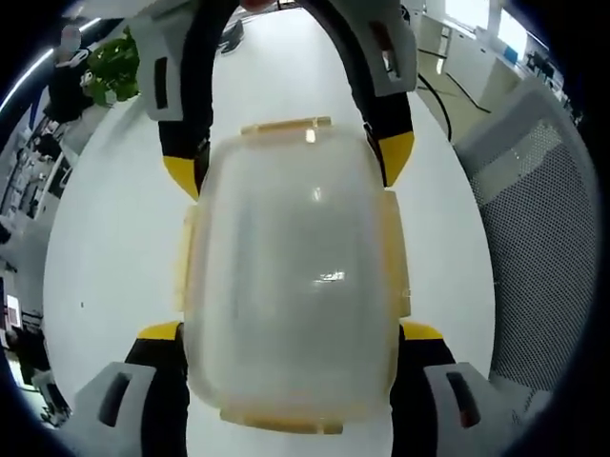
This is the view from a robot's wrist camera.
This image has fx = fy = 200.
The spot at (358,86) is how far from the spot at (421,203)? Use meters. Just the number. 0.133
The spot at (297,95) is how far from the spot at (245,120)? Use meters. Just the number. 0.084
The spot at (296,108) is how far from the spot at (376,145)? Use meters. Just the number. 0.183
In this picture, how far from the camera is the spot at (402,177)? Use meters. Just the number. 0.178
